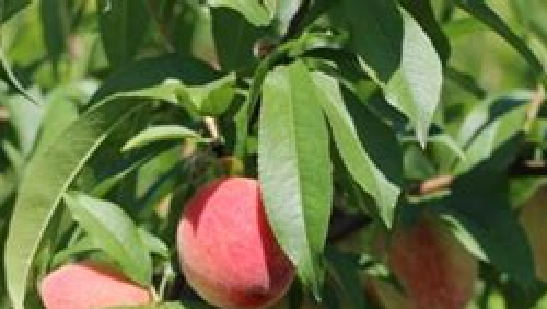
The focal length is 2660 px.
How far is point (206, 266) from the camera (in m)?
1.251
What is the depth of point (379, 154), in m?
1.254
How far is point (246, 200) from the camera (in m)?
1.256
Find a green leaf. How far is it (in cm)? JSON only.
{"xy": [296, 167], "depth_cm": 122.0}
